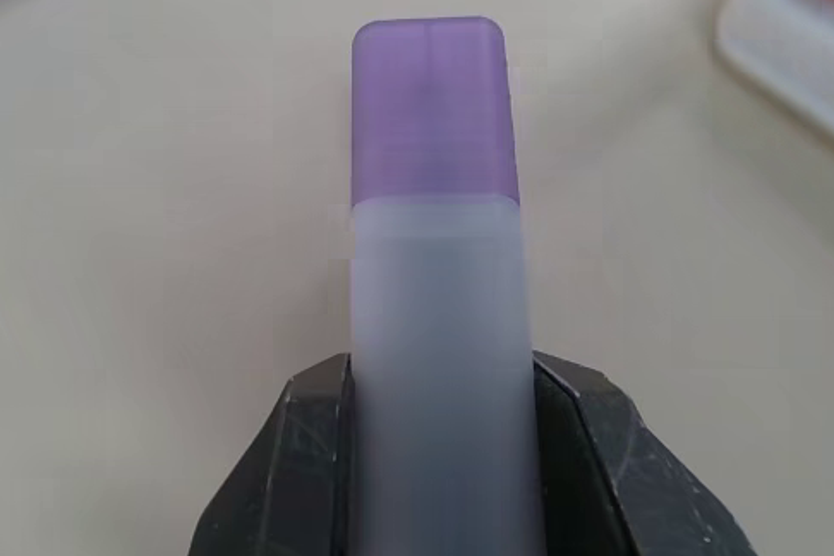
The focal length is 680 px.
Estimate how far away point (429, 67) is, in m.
0.096
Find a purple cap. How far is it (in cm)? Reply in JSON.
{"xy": [429, 79], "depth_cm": 9.5}
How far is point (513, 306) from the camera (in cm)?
8.7
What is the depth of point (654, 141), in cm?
14.7
